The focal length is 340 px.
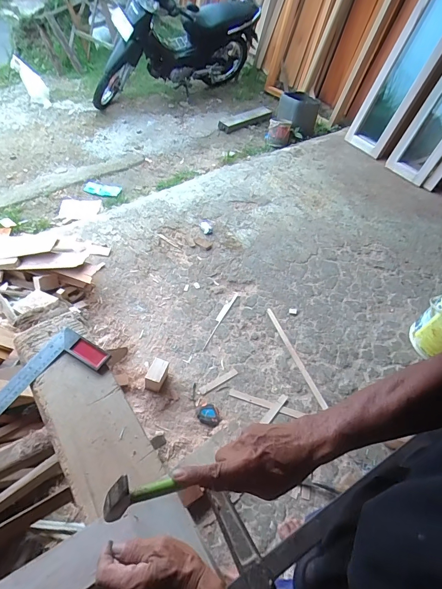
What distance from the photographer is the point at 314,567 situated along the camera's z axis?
16.83 inches

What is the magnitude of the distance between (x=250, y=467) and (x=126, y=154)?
2.57 m

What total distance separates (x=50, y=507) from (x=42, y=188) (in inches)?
80.13

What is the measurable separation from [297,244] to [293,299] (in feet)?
1.38

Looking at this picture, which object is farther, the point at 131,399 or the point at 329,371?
the point at 329,371

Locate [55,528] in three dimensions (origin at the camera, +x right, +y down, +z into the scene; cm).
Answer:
(-47.4, 67.1, 96.5)

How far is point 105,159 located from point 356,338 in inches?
82.65

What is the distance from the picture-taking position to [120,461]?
0.57 meters

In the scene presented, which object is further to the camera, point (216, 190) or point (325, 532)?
point (216, 190)

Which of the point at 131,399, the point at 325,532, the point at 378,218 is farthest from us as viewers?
the point at 378,218

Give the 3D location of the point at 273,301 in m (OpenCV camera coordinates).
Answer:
(0.265, 0.033, 1.685)

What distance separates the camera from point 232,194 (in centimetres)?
218.0

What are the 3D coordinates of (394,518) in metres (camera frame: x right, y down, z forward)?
(0.148, 0.191, 0.287)

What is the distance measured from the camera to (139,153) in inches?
99.92

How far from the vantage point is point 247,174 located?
2338 mm

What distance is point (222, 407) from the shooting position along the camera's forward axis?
134.7 centimetres

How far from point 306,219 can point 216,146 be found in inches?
42.38

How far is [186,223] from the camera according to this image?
1983 millimetres

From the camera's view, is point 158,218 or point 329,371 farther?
point 158,218

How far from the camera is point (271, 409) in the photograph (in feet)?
4.45

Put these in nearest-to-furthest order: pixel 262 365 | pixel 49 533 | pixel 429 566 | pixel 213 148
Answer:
pixel 429 566 < pixel 49 533 < pixel 262 365 < pixel 213 148

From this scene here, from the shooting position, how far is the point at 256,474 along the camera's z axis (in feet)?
1.24

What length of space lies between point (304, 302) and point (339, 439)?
4.379 ft
